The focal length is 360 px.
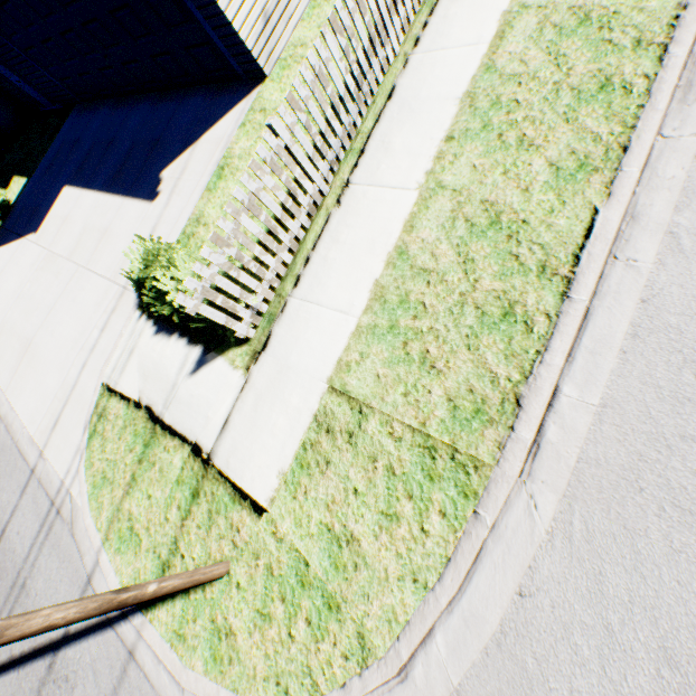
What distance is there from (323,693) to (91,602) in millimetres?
2097

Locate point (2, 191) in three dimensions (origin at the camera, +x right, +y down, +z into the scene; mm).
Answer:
(-12764, -5775, 13288)

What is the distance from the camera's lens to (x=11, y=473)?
6.79 m

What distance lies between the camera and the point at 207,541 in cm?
422

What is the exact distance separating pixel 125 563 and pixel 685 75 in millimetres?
8363

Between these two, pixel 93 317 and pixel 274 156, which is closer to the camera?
pixel 274 156

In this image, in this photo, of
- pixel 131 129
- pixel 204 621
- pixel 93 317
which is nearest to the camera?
pixel 204 621

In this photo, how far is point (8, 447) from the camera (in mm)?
7158

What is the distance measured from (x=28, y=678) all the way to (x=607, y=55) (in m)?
10.6

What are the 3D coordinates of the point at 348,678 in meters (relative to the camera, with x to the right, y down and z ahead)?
(0.01, 2.85, 3.11)

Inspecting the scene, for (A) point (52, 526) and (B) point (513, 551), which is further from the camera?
(A) point (52, 526)

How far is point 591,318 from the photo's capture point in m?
3.21

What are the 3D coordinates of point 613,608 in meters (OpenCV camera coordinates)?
(1.91, 1.87, 2.57)

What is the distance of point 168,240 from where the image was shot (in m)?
6.90

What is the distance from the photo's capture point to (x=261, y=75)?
7.10 metres

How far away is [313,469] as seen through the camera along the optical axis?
387cm

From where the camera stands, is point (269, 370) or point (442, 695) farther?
point (269, 370)

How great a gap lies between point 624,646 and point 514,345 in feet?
7.50

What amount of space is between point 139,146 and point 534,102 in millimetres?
9065

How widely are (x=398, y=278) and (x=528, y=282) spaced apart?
1356 mm

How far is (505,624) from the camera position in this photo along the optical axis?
9.19 feet

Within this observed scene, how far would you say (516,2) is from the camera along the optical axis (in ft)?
15.1

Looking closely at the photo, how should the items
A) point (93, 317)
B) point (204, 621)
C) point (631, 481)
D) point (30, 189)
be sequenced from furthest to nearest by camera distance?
1. point (30, 189)
2. point (93, 317)
3. point (204, 621)
4. point (631, 481)
